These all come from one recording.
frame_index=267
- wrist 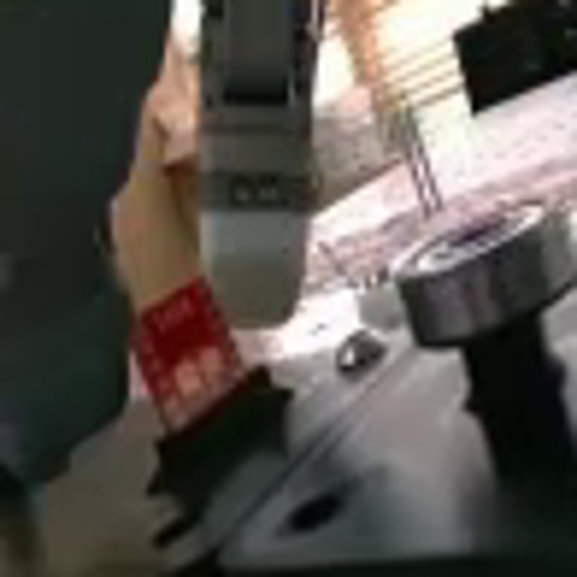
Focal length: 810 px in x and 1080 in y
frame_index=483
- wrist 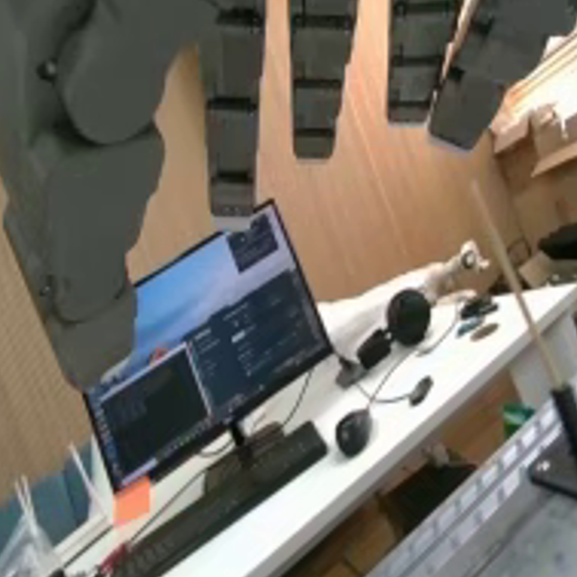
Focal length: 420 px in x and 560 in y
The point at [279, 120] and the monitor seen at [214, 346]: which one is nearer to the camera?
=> the monitor seen at [214, 346]
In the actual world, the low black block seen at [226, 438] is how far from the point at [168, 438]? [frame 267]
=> 11 millimetres
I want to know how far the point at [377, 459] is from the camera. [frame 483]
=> 621 millimetres
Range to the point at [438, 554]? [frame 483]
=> 349 millimetres
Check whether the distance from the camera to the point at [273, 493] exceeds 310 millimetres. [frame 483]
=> yep
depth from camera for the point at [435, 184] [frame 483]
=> 2908 millimetres
